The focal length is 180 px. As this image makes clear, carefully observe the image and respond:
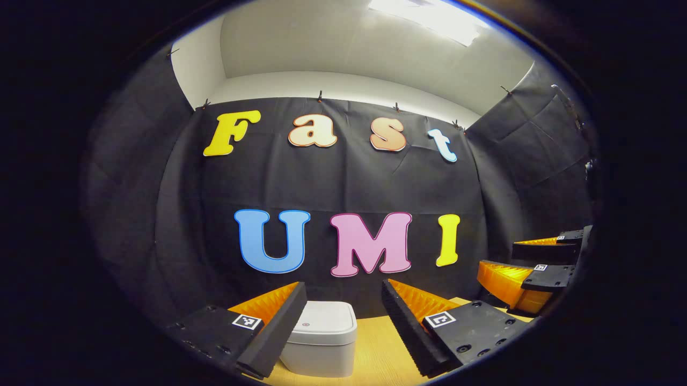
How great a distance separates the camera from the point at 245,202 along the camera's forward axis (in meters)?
0.657

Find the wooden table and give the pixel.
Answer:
(373, 354)

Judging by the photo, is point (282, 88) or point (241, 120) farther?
point (282, 88)

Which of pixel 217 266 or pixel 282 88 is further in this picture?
pixel 282 88

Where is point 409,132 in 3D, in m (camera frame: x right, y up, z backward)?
(0.374, 0.428, -0.849)

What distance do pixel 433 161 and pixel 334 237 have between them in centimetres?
66.7

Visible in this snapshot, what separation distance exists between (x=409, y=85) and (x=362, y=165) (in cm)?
196.7

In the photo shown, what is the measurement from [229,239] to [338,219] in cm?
50.4

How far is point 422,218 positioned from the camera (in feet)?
2.386

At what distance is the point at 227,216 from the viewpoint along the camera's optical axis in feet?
2.084

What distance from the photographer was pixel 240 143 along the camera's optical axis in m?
0.708

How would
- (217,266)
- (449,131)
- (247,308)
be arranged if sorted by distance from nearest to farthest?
(247,308)
(217,266)
(449,131)

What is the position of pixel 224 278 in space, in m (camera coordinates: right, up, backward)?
(-0.564, -0.429, -0.583)

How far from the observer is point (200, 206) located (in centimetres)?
61.7

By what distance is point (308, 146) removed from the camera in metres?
0.754

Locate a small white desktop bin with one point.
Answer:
(320,343)

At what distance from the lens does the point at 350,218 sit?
698 mm

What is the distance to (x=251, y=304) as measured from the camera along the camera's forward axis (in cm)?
8.1

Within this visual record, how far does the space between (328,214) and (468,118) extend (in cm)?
236.2
